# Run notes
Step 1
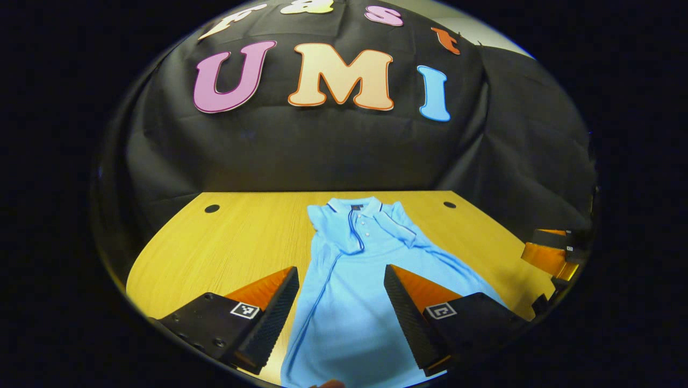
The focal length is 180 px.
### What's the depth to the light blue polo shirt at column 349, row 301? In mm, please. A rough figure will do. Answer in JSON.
{"estimate_mm": 211}

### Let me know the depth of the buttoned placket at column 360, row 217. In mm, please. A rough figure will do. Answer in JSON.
{"estimate_mm": 436}

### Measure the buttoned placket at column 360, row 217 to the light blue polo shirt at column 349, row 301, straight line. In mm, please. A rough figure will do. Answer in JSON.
{"estimate_mm": 255}

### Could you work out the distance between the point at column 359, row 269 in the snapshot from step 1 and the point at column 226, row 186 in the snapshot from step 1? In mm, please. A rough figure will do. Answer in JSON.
{"estimate_mm": 541}

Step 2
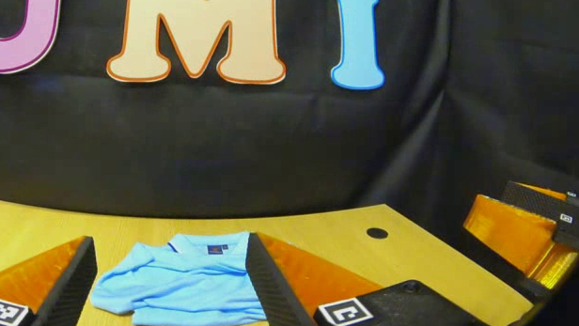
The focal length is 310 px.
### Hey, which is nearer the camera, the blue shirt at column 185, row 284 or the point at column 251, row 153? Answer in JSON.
{"estimate": "blue shirt at column 185, row 284"}

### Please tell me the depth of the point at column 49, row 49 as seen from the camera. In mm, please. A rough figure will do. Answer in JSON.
{"estimate_mm": 351}

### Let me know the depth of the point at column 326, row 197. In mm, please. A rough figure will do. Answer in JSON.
{"estimate_mm": 715}

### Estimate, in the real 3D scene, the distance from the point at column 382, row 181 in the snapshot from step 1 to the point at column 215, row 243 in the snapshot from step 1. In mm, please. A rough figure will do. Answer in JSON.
{"estimate_mm": 560}

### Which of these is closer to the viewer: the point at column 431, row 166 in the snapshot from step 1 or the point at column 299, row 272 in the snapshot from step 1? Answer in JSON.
{"estimate": "point at column 299, row 272 in the snapshot from step 1"}

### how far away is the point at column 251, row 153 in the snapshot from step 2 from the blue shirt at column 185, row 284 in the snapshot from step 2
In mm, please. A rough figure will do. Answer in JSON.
{"estimate_mm": 308}

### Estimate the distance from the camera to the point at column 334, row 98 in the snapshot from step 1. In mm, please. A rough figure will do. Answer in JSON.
{"estimate_mm": 441}

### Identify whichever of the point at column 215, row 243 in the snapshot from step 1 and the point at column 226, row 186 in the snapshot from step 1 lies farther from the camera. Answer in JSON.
{"estimate": "point at column 226, row 186 in the snapshot from step 1"}

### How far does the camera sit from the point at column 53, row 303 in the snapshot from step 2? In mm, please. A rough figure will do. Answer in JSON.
{"estimate_mm": 66}

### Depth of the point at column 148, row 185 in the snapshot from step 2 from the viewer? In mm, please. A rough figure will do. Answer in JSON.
{"estimate_mm": 533}

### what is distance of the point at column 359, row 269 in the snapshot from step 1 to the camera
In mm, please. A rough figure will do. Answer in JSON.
{"estimate_mm": 277}

